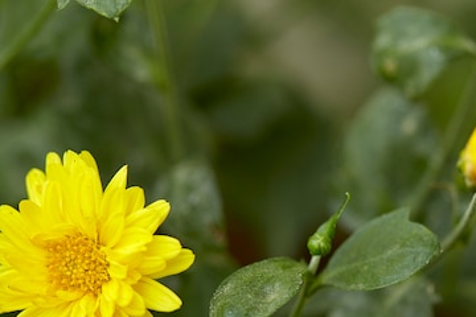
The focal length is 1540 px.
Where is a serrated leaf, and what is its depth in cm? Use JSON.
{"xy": [385, 155], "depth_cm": 42.3}
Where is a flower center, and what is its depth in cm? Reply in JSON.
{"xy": [77, 264], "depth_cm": 33.7}
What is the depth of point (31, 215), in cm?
33.1
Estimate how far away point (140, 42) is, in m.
0.41
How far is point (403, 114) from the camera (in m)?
0.42
